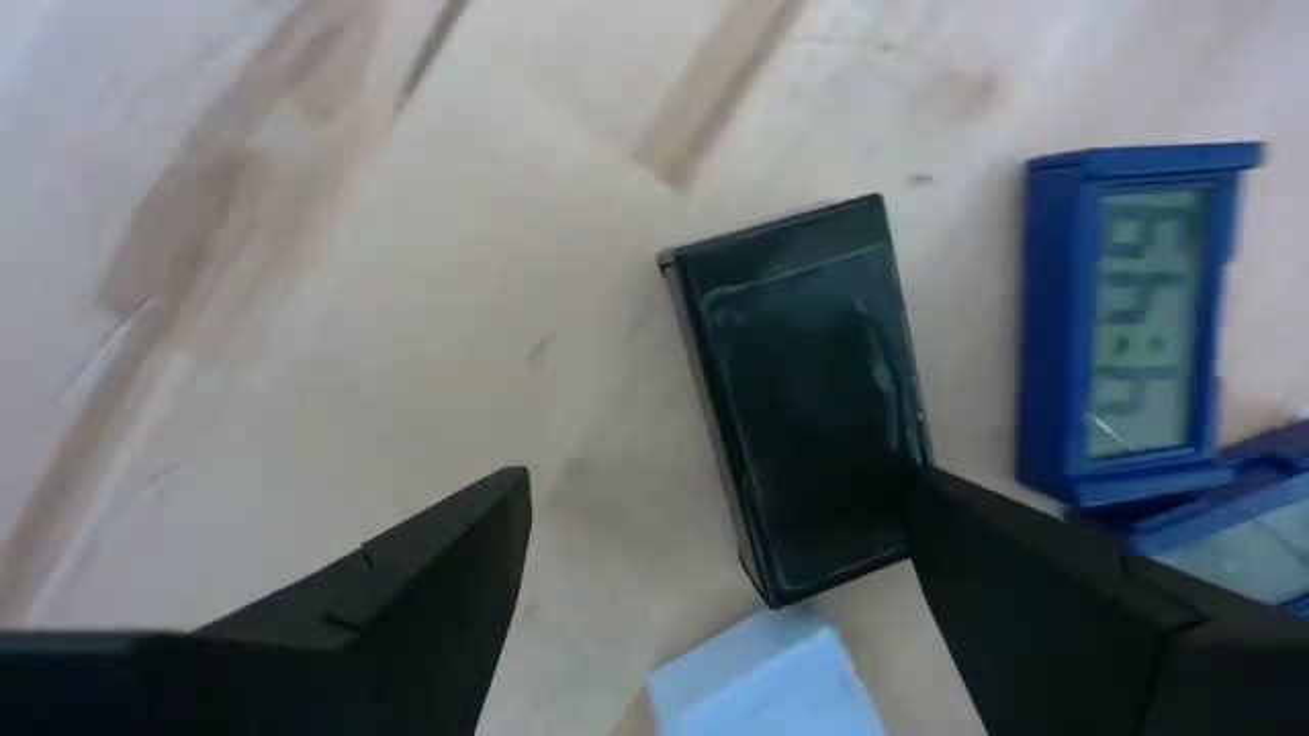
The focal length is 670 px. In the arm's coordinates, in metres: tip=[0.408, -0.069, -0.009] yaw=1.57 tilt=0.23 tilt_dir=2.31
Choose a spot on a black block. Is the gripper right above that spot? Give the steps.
Black block: at (804, 426)
Going straight down, the gripper lands at: (721, 489)
Gap right in the picture ≈ 0.010 m
Gap up in the picture ≈ 0.013 m
Picture right, in the arm's axes = (cos(yaw), sin(yaw)) = (cos(1.57), sin(1.57)) = (0.001, 1.000)
Picture up, in the arm's axes = (-sin(yaw), cos(yaw)) = (-1.000, 0.001)
Move = gap right × picture right + gap up × picture up = 0.010 × (0.001, 1.000) + 0.013 × (-1.000, 0.001) = (-0.013, 0.010) m
Target = tip + move = (0.408, -0.069) + (-0.013, 0.010) = (0.395, -0.059) m
Length of the move = √((-0.013)² + 0.010²) = 0.016 m
Lined up (within 0.02 m)? 0.016 < 0.02, so yes
